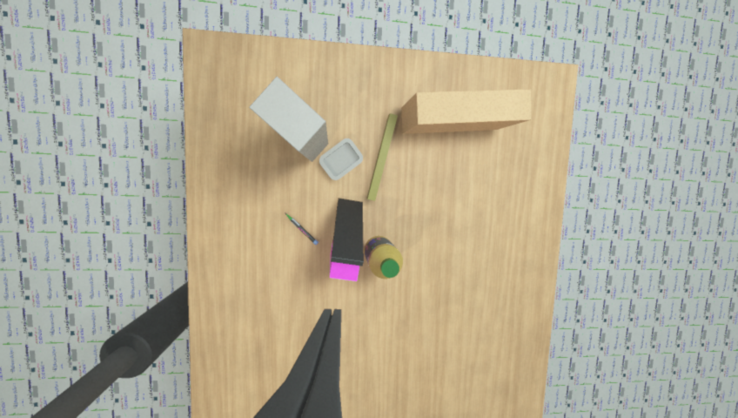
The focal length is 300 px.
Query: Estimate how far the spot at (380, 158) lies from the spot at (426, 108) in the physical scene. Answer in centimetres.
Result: 13.1
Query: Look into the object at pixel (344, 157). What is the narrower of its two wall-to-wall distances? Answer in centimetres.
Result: 4.0
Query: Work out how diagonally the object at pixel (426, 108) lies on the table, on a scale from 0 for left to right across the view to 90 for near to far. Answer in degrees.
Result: 3
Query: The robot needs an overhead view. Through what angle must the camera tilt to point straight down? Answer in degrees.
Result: 9
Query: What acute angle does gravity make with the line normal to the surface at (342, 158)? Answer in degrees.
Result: 0
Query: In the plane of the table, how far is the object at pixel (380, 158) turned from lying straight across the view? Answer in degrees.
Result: 75
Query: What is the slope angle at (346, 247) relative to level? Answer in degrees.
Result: 62
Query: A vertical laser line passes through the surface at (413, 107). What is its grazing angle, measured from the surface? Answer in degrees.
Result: 1
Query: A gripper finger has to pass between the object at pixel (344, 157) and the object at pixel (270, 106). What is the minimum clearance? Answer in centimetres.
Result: 0.6
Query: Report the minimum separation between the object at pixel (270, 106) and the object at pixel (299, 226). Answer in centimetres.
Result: 11.1
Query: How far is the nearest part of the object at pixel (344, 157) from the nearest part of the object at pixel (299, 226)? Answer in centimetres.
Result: 10.6
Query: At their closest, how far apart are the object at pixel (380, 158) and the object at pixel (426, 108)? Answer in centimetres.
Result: 1.3
